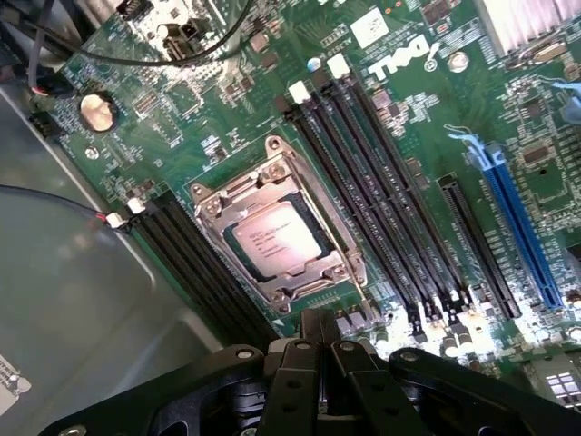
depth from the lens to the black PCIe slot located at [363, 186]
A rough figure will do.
about 7 inches
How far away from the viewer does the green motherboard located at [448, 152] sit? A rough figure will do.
about 7 inches
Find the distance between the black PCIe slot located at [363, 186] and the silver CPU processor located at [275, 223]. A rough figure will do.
about 2 inches
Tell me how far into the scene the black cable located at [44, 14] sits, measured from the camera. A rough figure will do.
about 8 inches
